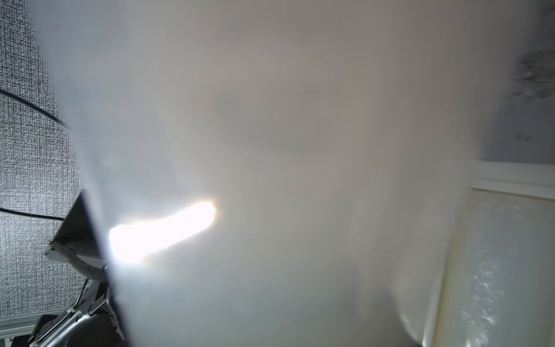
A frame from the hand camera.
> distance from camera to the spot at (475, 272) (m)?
Somewhere near 0.144 m.
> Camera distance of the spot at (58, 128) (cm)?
Looks like 49.1 cm.
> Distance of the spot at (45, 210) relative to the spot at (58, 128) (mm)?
The distance is about 214 mm.
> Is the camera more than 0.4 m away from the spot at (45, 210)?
Yes
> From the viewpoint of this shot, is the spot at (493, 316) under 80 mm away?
No
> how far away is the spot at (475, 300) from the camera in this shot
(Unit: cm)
Estimated at 14.2 cm.
